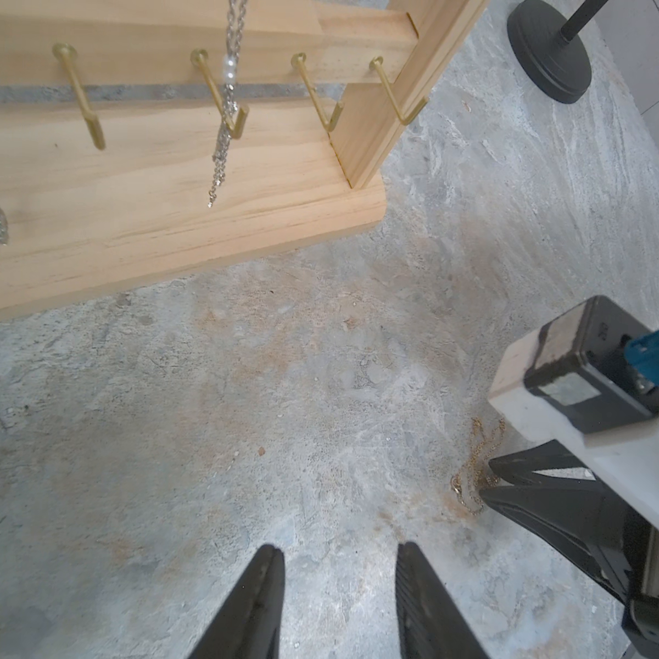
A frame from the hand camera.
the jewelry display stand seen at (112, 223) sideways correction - left by 0.105 meters
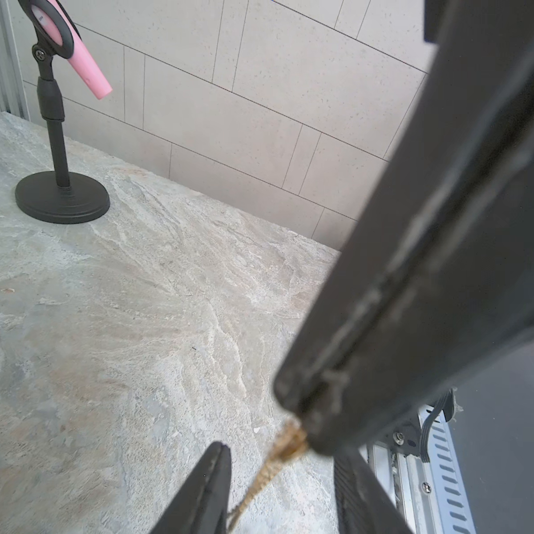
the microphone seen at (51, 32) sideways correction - left by 0.238 meters
